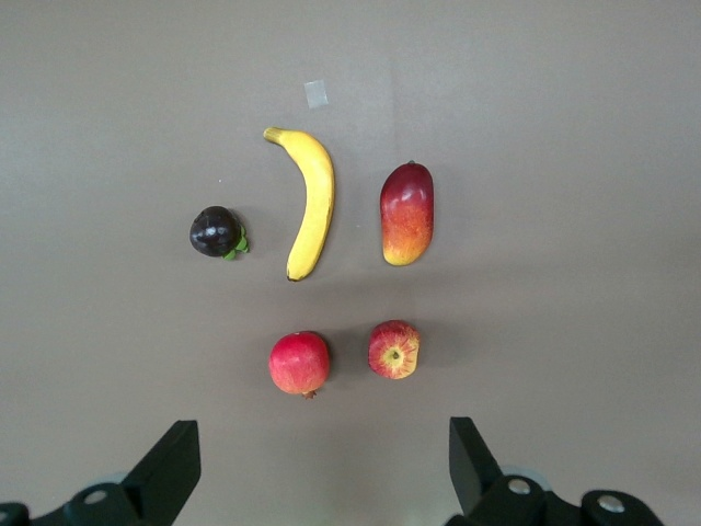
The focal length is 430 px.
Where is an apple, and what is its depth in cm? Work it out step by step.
Position in the image: (392, 353)
Edges: (390, 378), (396, 320)
Span in the image = √((396 − 390)² + (378 − 320)²) = 58 px
True span ≈ 7.1 cm
Distance from the camera = focal length × true span ÷ span in the image = 430 × 7.1 ÷ 58 = 52.6 cm
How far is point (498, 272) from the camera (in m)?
0.542
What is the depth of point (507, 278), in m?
0.543
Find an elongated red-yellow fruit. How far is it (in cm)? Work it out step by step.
Position in the image: (408, 191)
Edges: (406, 163), (406, 264)
Span in the image = 264 − 163 = 101 px
True span ≈ 11.8 cm
Distance from the camera = focal length × true span ÷ span in the image = 430 × 11.8 ÷ 101 = 50.2 cm
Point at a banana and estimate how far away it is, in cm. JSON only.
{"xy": [305, 150], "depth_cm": 50.1}
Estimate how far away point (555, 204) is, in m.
0.518
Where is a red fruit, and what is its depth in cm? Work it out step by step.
Position in the image: (298, 362)
Edges: (268, 365), (329, 365)
Span in the image = 329 − 268 = 61 px
True span ≈ 7.6 cm
Distance from the camera = focal length × true span ÷ span in the image = 430 × 7.6 ÷ 61 = 53.6 cm
